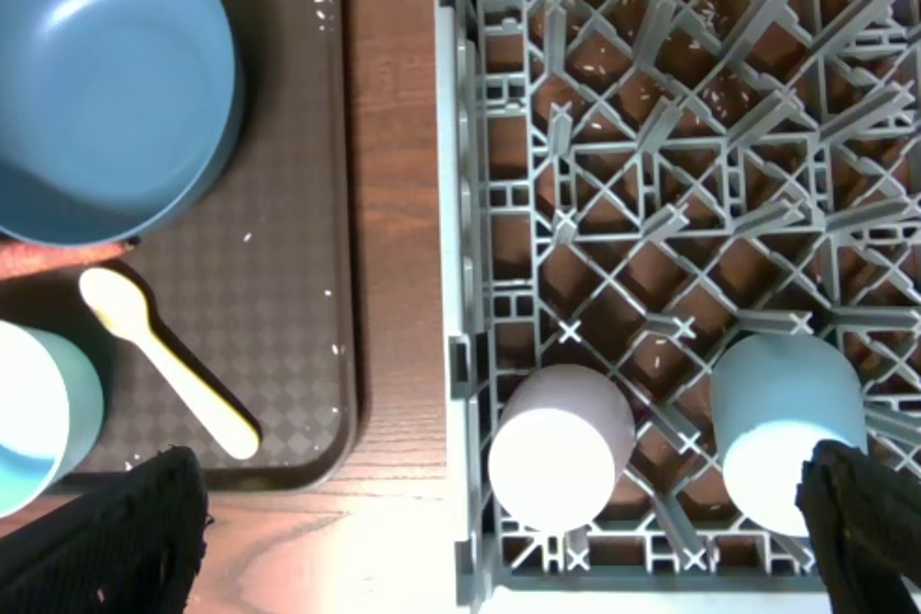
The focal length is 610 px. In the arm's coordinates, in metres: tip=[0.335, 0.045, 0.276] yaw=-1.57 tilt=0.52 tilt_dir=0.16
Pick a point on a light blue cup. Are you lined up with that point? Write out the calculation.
Light blue cup: pixel (0, 389)
Spot straight below the gripper: (532, 377)
Error right in the picture ≈ -0.353 m
Error up in the picture ≈ -0.019 m
Picture right, in the arm's axes = (cos(yaw), sin(yaw)) = (cos(-1.57), sin(-1.57)) = (0.001, -1.000)
Picture up, in the arm's axes = (-sin(yaw), cos(yaw)) = (1.000, 0.001)
Move = error right × picture right + error up × picture up = -0.353 × (0.001, -1.000) + (-0.019) × (1.000, 0.001) = (-0.019, 0.353) m
Goal = tip + move = (0.335, 0.045) + (-0.019, 0.353) = (0.316, 0.398) m
Length of the move = √((-0.019)² + 0.353²) = 0.354 m
Lined up (within 0.02 m)? 0.354 ≥ 0.02, so no
